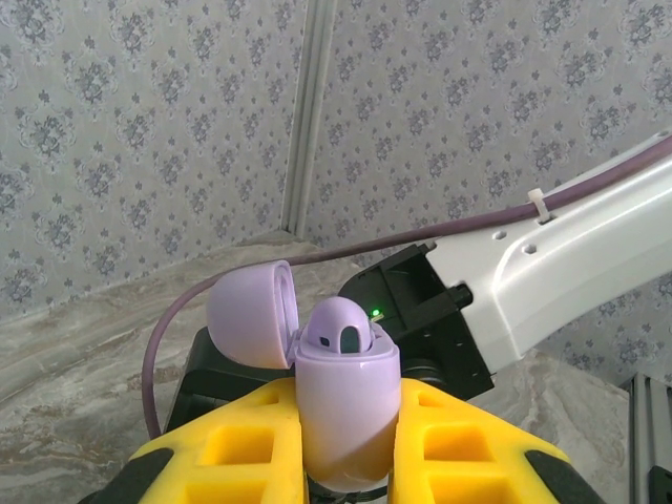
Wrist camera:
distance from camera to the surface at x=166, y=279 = 26.6 inches.
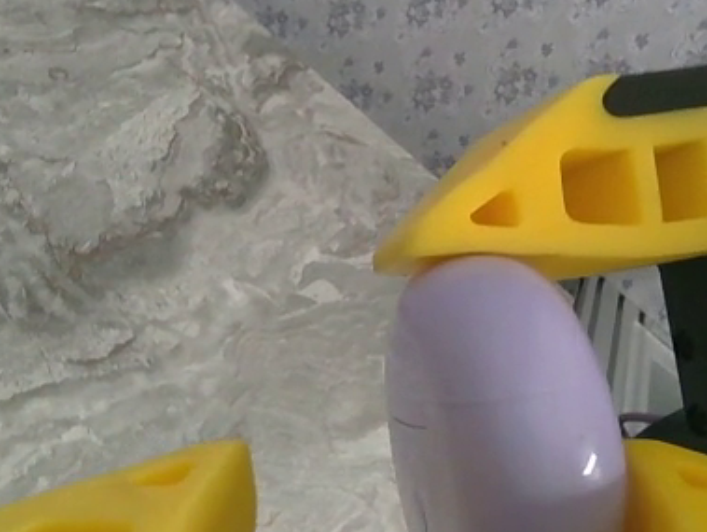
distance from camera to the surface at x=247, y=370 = 17.9 inches.
